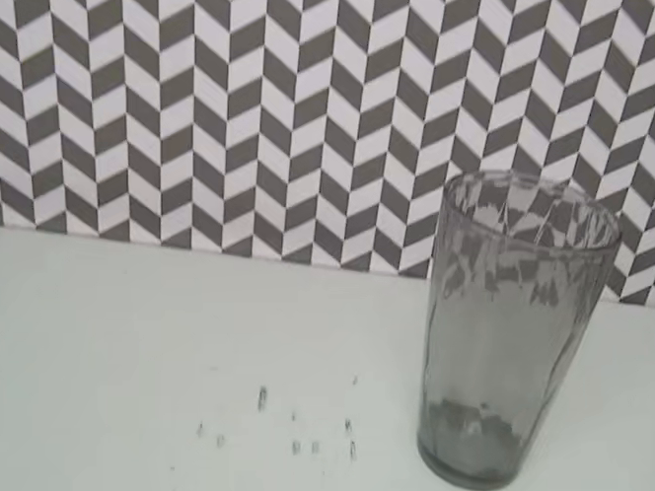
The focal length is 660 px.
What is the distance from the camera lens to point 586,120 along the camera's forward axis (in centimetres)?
48.6

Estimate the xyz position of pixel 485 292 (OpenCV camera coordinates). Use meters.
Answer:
(0.068, 0.019, 0.277)

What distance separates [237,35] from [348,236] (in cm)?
16.1

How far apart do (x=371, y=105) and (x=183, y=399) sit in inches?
9.40

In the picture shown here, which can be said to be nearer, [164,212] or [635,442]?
[635,442]

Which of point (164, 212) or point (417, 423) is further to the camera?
point (164, 212)

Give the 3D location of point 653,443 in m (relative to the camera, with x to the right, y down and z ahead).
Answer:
(0.205, 0.117, 0.402)

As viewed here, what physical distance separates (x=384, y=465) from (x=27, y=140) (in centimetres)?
34.7

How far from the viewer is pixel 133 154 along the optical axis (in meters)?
0.50

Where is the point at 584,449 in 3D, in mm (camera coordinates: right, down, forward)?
(155, 115, 385)

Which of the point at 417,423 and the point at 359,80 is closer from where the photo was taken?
the point at 417,423

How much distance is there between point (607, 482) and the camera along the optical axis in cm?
36.2

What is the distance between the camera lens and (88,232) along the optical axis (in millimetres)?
530

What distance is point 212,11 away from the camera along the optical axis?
463mm

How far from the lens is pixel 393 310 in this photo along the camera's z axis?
492 millimetres

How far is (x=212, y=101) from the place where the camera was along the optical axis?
1.599 ft

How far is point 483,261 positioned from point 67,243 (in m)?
0.36

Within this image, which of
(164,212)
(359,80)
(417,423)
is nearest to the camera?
(417,423)

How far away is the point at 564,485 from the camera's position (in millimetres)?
353

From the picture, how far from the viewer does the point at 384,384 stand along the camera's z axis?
41.3cm

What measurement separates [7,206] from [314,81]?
256 mm

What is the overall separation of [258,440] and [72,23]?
11.79 inches

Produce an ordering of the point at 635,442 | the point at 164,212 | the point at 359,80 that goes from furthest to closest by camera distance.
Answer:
the point at 164,212
the point at 359,80
the point at 635,442
